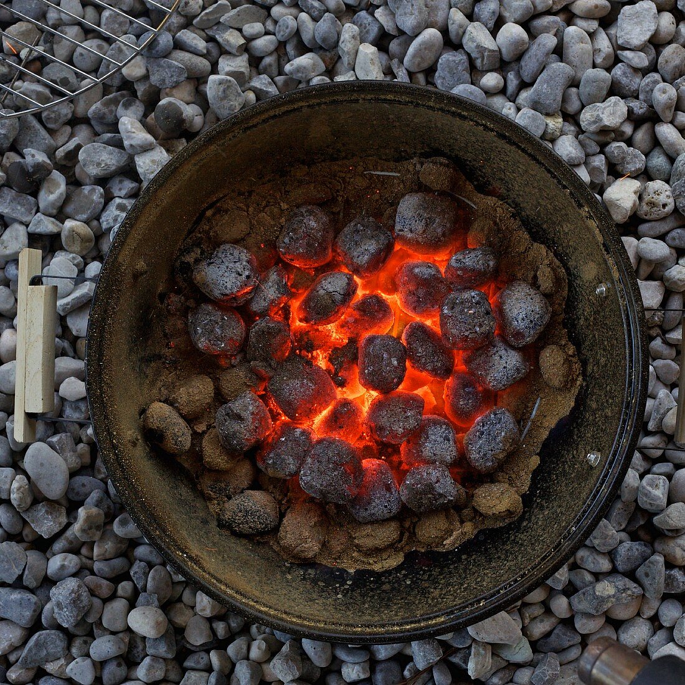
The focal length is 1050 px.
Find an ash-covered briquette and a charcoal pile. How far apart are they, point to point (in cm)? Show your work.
Ash-covered briquette: pixel (491, 439), depth ≈ 89.9 cm
Charcoal pile: pixel (364, 369), depth ≈ 92.4 cm
Difference across the image ≈ 12.3 cm
Depth difference = 92.4 - 89.9 = 2.5 cm
Distance = √(difference across the image² + depth difference²) = √(12.3² + 2.5²) = 12.6 cm
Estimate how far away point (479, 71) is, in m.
0.997
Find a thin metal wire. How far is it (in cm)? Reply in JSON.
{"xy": [61, 278], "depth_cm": 97.9}
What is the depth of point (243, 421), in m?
0.900
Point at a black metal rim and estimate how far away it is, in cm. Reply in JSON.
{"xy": [611, 464], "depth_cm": 82.5}
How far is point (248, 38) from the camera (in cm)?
99.7
